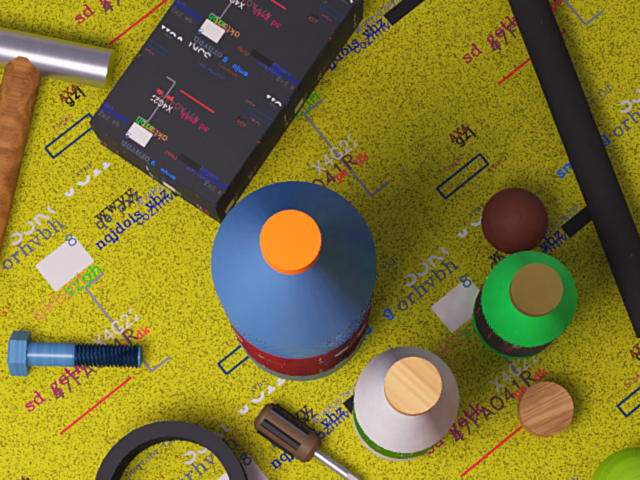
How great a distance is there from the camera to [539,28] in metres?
1.307

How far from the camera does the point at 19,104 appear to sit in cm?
130.3

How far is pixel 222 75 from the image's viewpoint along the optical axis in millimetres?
1258

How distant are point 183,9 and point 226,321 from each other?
20.2cm

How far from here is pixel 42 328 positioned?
1.306m

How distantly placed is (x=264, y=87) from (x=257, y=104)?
1.2cm

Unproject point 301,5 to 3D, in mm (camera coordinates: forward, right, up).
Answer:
(1264, -12, 146)

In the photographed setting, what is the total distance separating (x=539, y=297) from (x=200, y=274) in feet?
0.809

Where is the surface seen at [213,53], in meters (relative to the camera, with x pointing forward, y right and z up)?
(1.260, -0.066, 0.116)

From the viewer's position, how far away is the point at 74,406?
4.258 feet

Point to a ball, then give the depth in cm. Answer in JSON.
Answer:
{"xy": [514, 220], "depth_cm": 127.1}

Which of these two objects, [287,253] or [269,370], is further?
[269,370]

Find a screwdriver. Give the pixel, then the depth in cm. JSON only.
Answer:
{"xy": [295, 438], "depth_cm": 127.3}

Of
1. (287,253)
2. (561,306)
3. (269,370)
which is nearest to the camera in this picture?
(287,253)

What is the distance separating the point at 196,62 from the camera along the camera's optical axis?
4.132 ft

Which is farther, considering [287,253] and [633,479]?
[633,479]

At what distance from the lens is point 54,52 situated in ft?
4.285

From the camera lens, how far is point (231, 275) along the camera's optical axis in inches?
41.54

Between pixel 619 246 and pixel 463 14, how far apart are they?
186 millimetres
